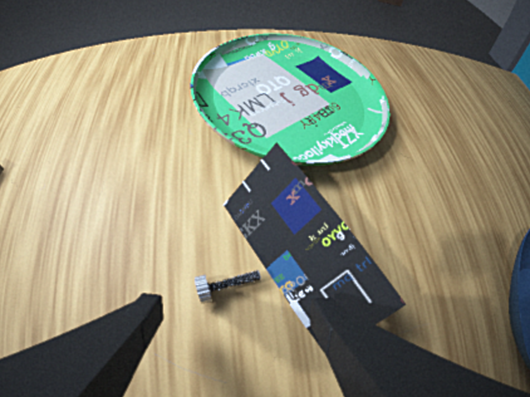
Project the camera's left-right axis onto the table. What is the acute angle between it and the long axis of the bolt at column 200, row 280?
18 degrees.
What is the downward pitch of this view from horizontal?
60 degrees.
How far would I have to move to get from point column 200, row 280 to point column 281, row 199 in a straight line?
5.9 cm.
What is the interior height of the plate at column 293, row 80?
1.4 cm.
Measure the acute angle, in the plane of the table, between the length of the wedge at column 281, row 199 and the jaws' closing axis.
57 degrees.
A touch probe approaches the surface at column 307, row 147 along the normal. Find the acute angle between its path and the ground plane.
89 degrees.
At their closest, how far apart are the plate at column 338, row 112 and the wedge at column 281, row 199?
0.5 cm.
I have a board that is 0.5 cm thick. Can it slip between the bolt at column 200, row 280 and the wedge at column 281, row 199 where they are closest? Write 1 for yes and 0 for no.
1
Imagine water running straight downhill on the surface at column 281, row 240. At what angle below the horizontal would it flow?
49 degrees.
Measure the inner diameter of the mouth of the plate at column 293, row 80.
15.7 cm.
